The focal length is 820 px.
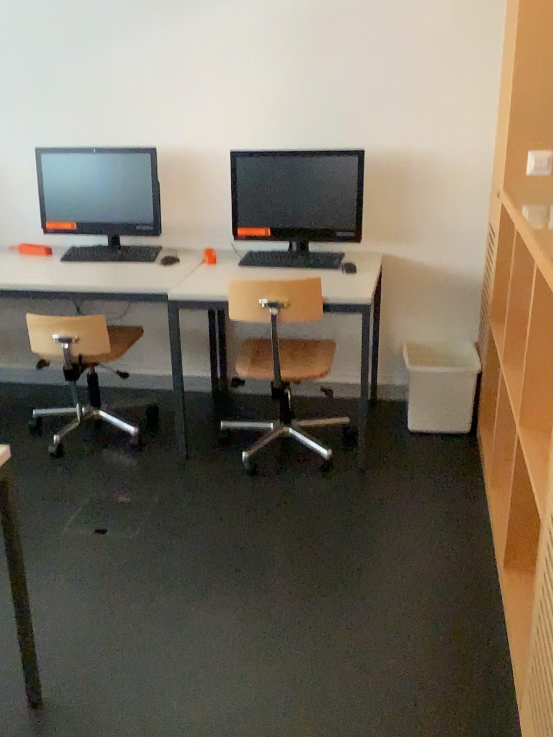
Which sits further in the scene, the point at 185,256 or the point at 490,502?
the point at 185,256

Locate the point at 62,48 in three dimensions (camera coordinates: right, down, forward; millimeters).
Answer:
(-980, -1466, 3774)

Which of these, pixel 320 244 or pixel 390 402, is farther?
pixel 390 402

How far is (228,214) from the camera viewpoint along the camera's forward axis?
3.83m

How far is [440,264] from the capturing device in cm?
382

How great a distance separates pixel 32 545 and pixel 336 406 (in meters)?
1.59

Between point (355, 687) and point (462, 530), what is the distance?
933 mm

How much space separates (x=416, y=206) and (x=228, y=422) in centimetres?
130

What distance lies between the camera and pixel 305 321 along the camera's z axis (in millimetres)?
3252

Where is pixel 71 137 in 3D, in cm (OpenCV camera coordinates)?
(-98, -110, 390)

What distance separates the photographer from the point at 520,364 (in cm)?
266

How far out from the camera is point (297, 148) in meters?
3.73

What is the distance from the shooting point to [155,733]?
79.0 inches

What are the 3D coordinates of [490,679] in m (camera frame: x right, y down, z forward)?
(0.57, 0.83, 2.19)

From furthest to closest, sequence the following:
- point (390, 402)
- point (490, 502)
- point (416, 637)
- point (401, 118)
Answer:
point (390, 402) > point (401, 118) > point (490, 502) > point (416, 637)

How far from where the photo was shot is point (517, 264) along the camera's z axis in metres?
3.04

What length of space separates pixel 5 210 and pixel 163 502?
6.04ft

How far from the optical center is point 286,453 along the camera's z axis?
3.43 m

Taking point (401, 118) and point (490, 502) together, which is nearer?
point (490, 502)

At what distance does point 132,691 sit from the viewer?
2.15 meters

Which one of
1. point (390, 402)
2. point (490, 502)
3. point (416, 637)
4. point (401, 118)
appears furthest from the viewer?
point (390, 402)

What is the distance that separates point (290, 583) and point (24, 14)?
2830 millimetres

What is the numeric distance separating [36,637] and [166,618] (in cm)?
38
